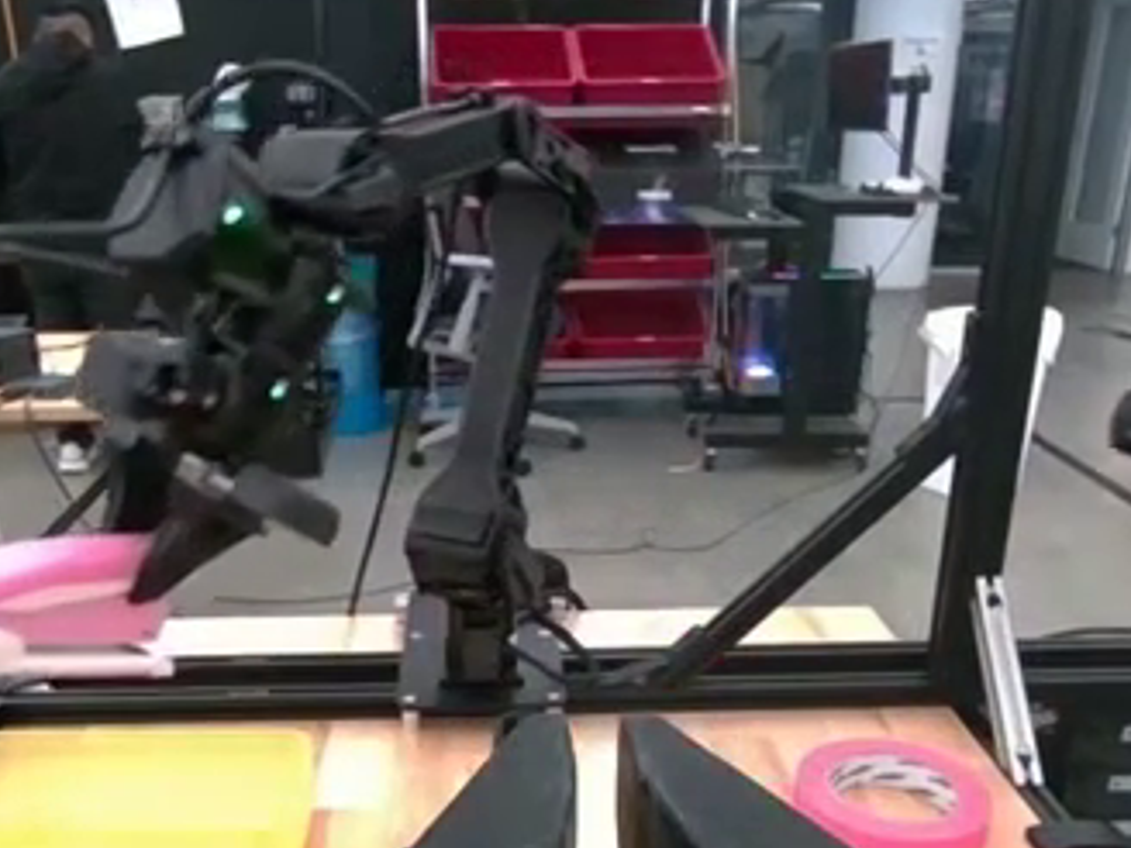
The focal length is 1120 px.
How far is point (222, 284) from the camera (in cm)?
54.3
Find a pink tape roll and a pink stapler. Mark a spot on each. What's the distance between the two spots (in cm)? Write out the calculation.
Pink tape roll: pixel (915, 846), depth ~ 66.3 cm
Pink stapler: pixel (18, 608), depth ~ 53.2 cm
Offset across the image ~ 49.9 cm
Depth offset = 66.3 - 53.2 = 13.1 cm
Straight-line distance = sqrt(offset across the image**2 + depth offset**2) = sqrt(49.9**2 + 13.1**2) = 51.6 cm
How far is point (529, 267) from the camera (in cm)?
78.5
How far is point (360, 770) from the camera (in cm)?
77.7
